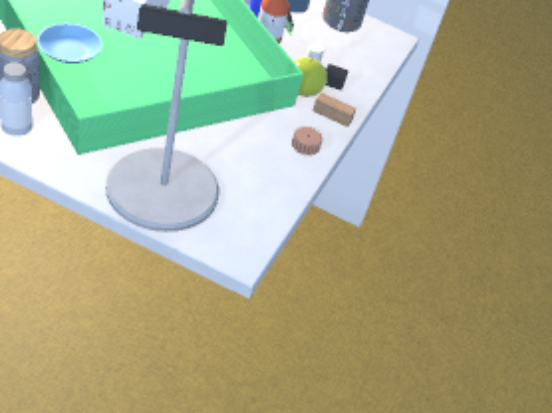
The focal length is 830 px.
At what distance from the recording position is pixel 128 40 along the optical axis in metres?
1.540

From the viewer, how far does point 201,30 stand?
87.9 cm

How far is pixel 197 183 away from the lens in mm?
1309

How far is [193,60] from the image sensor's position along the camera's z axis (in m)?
1.538

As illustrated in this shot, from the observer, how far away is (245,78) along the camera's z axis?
153.2 centimetres

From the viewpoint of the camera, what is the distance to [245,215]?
1307mm
